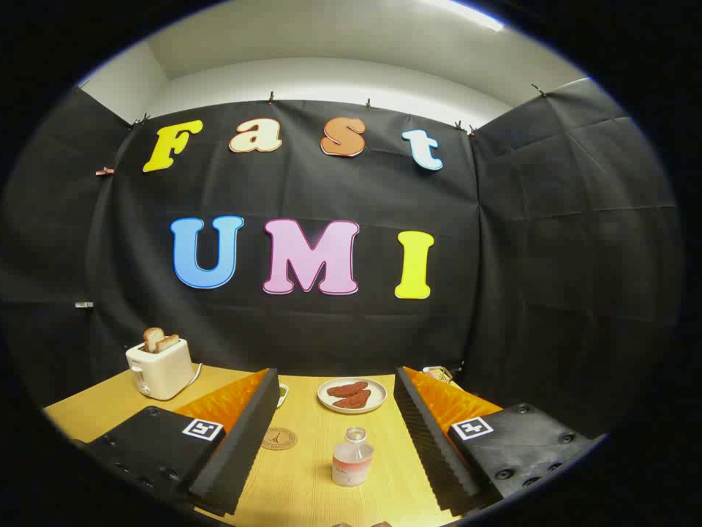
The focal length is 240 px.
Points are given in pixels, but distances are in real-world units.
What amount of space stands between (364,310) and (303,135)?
0.877m

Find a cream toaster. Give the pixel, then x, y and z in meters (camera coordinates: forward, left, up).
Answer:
(161, 368), at (0.413, 0.489, -0.306)

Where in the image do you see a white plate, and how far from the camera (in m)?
[352,396], 0.597 m

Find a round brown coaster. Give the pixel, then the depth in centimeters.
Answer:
[280,438], 36.4 centimeters

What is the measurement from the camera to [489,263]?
92.2 centimetres

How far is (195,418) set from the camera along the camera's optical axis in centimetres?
6.6

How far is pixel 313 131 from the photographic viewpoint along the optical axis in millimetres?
892

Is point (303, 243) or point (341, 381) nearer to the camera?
point (341, 381)

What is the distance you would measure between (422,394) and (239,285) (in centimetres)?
83.1

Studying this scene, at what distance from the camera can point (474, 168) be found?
1.011 m

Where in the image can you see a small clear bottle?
[352,458]

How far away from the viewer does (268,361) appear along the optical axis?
0.800 m

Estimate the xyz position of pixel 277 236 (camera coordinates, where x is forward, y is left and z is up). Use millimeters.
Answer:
(840, 267, 117)

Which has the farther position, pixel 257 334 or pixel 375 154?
pixel 375 154

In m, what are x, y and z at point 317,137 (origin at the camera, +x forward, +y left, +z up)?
(0.893, 0.136, 0.626)

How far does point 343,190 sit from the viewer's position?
0.893 m

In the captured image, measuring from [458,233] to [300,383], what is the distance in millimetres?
916

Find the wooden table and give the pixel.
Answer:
(306, 490)

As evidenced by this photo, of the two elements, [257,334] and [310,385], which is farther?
[257,334]

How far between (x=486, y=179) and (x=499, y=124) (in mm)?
363

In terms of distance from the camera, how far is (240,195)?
2.715 feet

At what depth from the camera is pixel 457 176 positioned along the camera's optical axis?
988 mm
